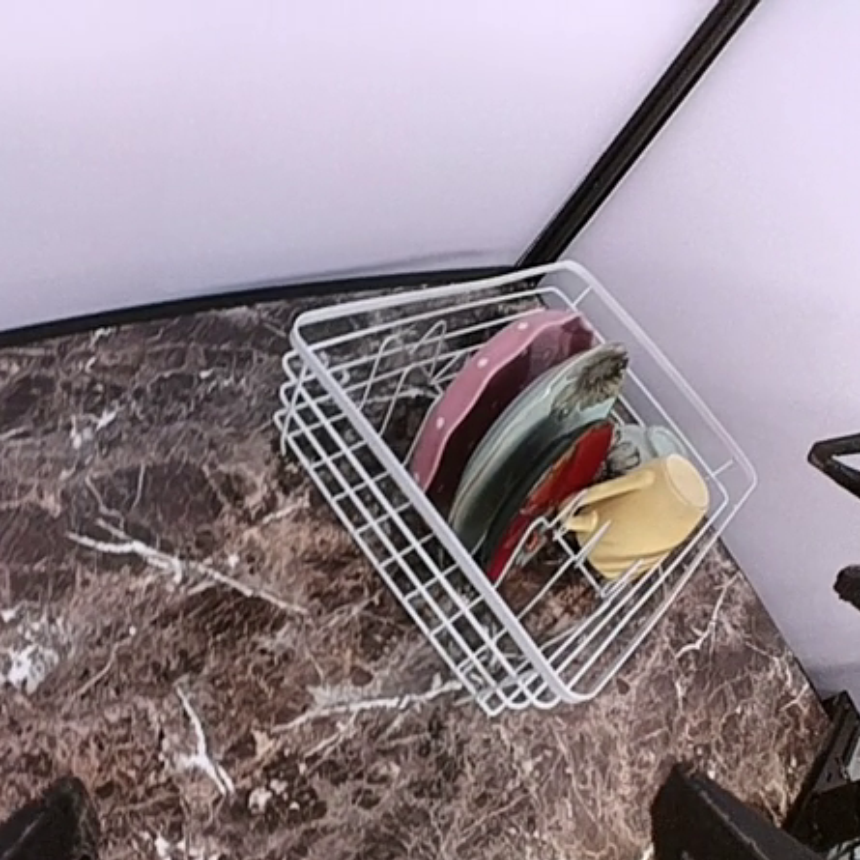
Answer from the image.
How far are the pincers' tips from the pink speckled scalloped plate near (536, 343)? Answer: 373mm away.
